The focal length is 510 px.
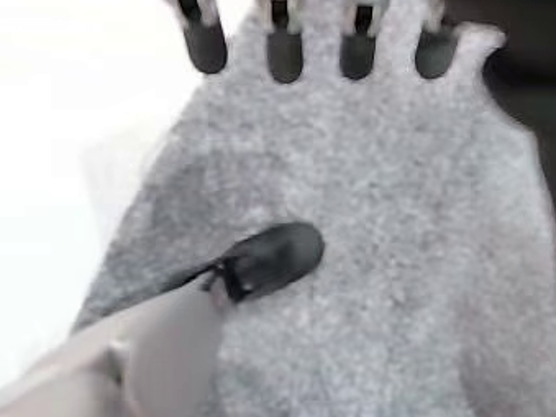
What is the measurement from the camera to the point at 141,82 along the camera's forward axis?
25.68 inches

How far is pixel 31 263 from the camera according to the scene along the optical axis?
0.651 meters

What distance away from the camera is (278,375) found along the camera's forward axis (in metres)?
0.624

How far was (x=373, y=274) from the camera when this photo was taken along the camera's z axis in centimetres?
62.5

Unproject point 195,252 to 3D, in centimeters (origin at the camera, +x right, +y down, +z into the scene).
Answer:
(-9.7, 5.2, 63.5)

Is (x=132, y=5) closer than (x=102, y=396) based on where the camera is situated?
No

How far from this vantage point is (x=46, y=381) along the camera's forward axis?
0.256m

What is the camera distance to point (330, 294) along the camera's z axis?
2.054 ft

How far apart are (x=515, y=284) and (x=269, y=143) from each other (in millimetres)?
352

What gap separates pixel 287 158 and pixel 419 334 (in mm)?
268

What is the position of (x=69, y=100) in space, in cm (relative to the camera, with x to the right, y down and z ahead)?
(-25.1, -13.2, 65.5)

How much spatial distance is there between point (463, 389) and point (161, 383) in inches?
17.60

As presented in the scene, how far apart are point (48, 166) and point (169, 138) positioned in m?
0.148

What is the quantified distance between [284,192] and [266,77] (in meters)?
0.145

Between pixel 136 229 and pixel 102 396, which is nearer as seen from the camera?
pixel 102 396

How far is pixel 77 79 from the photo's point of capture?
0.656 meters

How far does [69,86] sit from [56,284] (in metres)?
0.241

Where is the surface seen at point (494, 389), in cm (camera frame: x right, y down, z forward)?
(26.4, 22.1, 61.8)

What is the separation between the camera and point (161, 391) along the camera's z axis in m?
0.300

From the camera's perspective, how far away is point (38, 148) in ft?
2.148

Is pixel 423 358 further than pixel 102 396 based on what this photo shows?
Yes
